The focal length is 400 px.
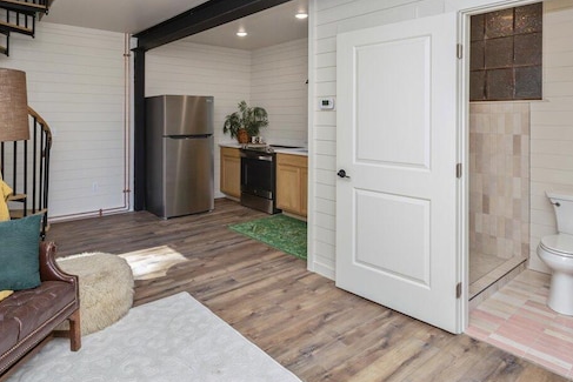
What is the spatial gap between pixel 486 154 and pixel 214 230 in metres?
3.02

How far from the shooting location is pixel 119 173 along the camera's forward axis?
5.69m

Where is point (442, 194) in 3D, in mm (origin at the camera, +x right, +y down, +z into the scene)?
(970, 18, 2584)

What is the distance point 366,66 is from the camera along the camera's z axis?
2.87 metres

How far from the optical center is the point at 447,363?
232 centimetres

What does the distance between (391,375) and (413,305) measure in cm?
71

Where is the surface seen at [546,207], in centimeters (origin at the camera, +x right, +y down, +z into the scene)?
(219, 13, 356)

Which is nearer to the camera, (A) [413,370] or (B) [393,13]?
(A) [413,370]

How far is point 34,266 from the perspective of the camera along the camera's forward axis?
2.10 meters

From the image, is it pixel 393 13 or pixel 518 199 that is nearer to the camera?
pixel 393 13

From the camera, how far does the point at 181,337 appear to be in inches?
97.1

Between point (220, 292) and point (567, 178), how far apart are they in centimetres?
294

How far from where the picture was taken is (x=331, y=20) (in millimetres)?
3217

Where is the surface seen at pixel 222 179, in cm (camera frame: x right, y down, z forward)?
(-107, -20, 670)

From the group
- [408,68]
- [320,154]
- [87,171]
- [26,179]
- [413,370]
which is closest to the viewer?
[413,370]

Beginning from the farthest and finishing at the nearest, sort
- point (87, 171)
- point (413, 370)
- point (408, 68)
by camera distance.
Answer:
1. point (87, 171)
2. point (408, 68)
3. point (413, 370)

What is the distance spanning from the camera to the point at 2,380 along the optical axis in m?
1.80

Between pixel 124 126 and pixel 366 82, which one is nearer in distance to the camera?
pixel 366 82

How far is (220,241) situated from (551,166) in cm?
317

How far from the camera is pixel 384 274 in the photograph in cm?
294

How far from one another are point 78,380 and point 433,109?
8.27ft

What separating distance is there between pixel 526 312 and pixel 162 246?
325 centimetres

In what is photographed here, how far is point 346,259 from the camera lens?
3180 millimetres
